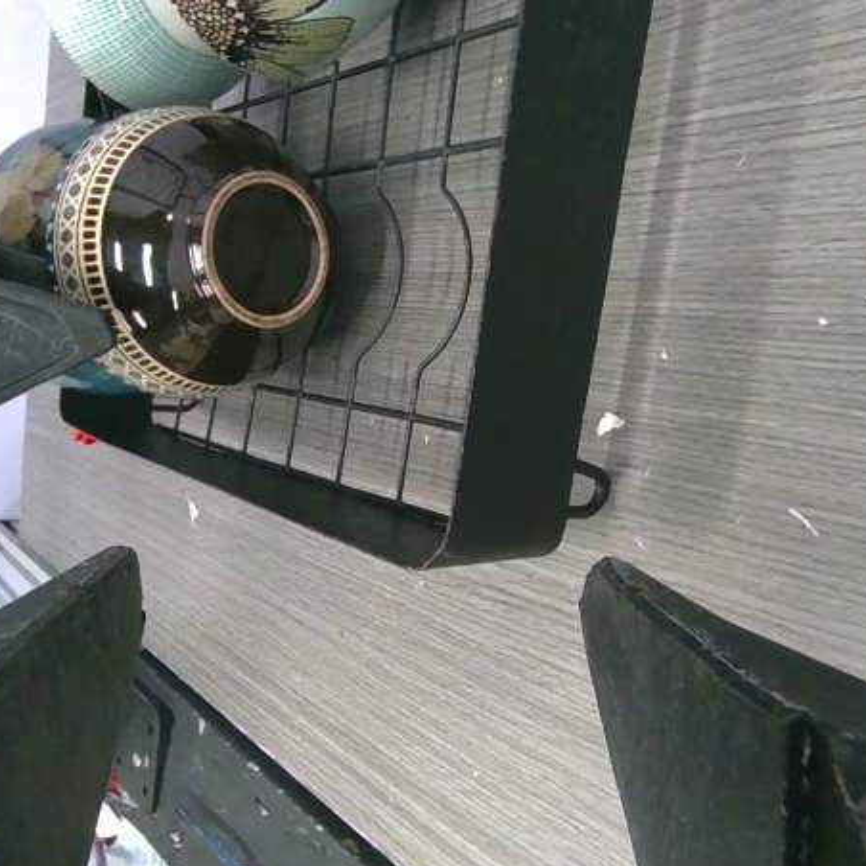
(1) Say how far the tool tip is from the dish rack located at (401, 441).
Solution: 0.181 metres
(2) Measure the gap from the fingertips to the bowl located at (158, 200).
Solution: 0.180 metres
